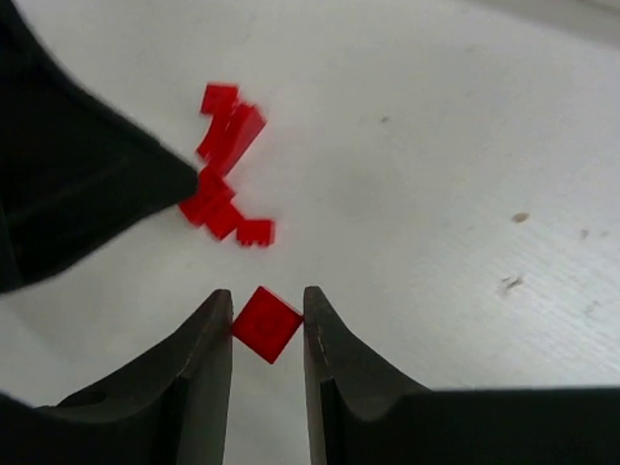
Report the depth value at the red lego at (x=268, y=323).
Close to 14.3 centimetres.
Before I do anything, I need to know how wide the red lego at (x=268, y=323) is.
1.5 centimetres
